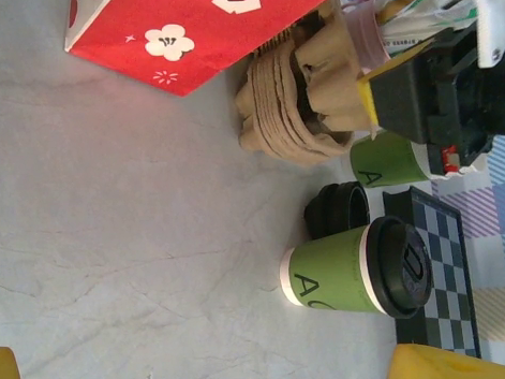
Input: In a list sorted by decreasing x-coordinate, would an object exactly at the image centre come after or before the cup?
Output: After.
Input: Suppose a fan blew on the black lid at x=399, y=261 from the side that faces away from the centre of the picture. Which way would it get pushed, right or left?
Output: Left.
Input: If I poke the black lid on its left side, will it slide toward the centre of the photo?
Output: No.
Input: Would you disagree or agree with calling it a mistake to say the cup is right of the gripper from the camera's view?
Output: Disagree.
